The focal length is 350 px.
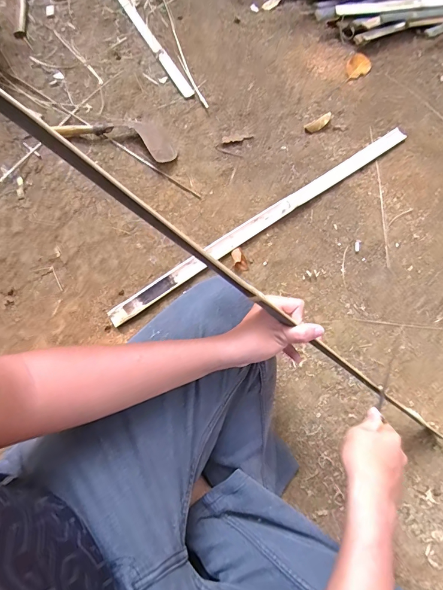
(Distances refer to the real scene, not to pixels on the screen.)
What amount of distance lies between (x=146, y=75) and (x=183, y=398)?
992 mm

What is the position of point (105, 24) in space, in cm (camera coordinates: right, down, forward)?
(-37.6, -88.0, 113.0)

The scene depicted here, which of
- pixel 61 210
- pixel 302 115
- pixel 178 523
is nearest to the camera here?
pixel 178 523

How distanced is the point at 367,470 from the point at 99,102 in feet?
3.62

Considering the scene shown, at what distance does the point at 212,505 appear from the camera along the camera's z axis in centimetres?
49.9

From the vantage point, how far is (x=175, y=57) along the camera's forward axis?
3.491 ft

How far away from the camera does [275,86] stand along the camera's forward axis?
3.354 ft

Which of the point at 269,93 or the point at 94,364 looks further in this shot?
the point at 269,93

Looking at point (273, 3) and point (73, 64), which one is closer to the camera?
point (73, 64)

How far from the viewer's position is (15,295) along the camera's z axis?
766 millimetres

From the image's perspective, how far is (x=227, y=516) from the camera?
0.51 meters

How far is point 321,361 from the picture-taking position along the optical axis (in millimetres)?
703

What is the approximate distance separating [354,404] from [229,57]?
3.473 feet

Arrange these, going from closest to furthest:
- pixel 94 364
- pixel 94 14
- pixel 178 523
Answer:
pixel 94 364 → pixel 178 523 → pixel 94 14

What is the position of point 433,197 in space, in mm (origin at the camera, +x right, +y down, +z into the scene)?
(529, -243, 867)

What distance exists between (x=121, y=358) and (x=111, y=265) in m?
0.44

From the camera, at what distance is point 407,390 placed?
0.68 m

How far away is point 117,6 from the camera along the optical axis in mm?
1155

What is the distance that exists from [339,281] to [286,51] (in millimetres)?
794

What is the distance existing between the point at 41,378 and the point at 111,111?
35.38 inches

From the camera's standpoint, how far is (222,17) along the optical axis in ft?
3.79

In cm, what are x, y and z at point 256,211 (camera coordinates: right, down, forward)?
(8.6, -20.5, 85.5)

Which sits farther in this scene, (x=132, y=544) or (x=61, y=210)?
(x=61, y=210)
